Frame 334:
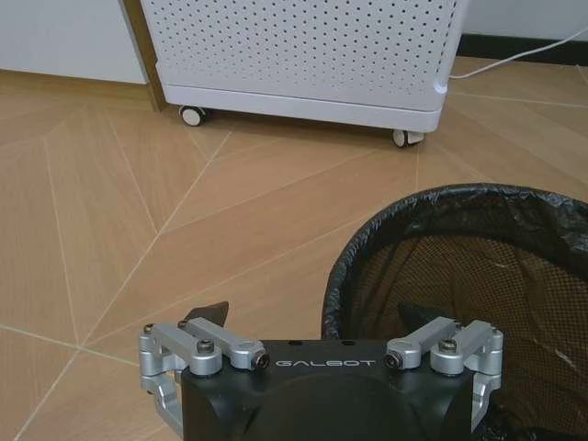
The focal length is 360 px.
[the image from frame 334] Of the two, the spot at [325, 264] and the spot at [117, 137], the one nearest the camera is the spot at [325, 264].
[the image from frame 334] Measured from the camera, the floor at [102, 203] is six hundred forty-seven millimetres away.
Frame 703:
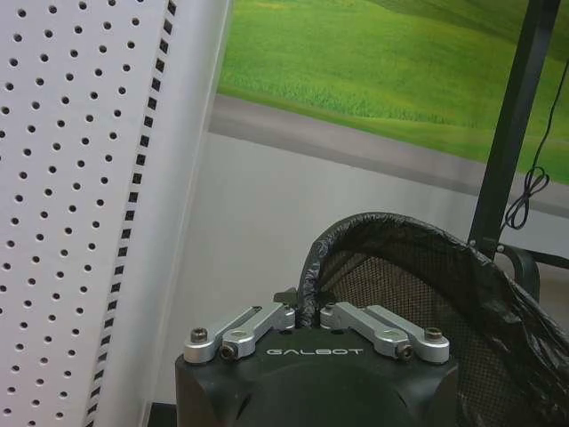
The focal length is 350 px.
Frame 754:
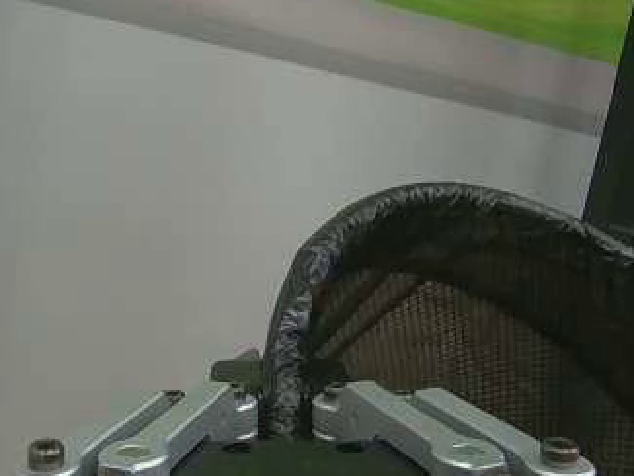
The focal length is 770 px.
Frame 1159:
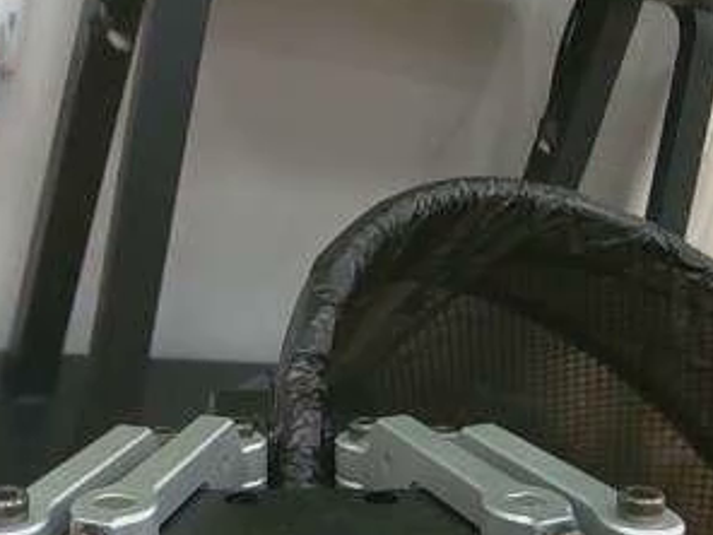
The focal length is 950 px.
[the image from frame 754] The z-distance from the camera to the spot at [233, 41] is seven hundred eighty millimetres.
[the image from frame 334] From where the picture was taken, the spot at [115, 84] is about eight hundred fifty-seven millimetres away.
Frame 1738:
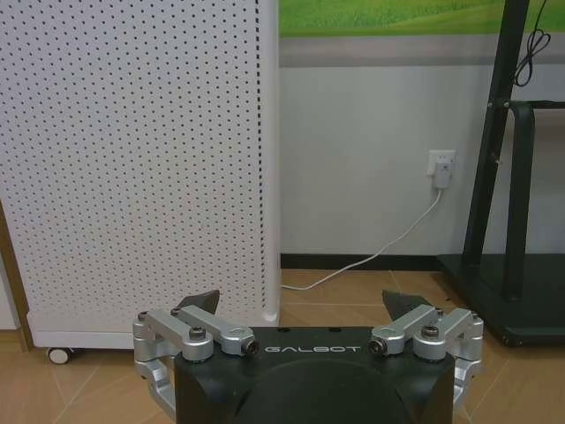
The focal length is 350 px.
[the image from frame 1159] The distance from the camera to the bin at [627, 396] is three hundred seven millimetres.
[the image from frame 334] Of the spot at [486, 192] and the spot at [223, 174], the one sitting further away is the spot at [223, 174].
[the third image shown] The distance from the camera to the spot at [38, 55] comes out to seven hundred twenty-one millimetres.
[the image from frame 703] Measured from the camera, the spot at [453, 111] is eight hundred fifty-three millimetres away.
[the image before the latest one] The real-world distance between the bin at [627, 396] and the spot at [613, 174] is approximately eight hundred thirty-seven millimetres.
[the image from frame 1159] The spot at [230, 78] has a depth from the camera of nine hundred forty-four millimetres.
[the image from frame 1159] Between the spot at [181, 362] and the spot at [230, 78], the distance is three hundred two millimetres.
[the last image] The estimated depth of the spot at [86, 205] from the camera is six hundred eighty-four millimetres.
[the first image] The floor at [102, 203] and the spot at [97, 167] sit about one hundred fourteen millimetres from each other.
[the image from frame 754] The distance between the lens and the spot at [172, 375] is eight hundred fourteen millimetres.
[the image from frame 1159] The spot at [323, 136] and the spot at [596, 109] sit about two hundred eighty-six millimetres from each other.
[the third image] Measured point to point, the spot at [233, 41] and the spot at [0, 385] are four hundred twenty-five millimetres apart.
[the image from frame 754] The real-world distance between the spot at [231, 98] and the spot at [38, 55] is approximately one hundred ninety-eight millimetres.
